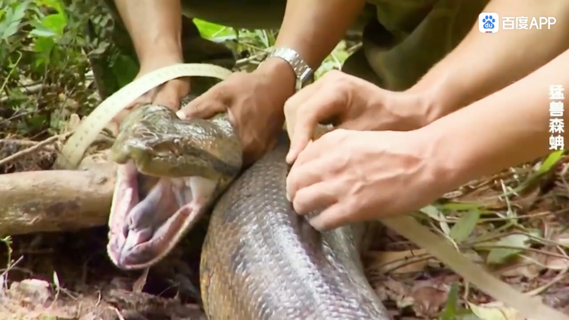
Input: How much farther away does point (402, 54) sit than point (34, 263)?
Output: Looks like 26 cm.
Input: Tell me how far into the scene the wristwatch at (295, 65) sits, measured from the camera.
Output: It's roughly 133 cm from the lens.
Input: How far away from the viewer does point (384, 140) sit?
Output: The depth is 101 cm.
Input: Give me the range from the camera to point (3, 204).
Output: 112 cm or so.
Input: Please determine how far apart the wristwatch at (295, 65) and point (3, 204) are.
Output: It comes to 42 cm.
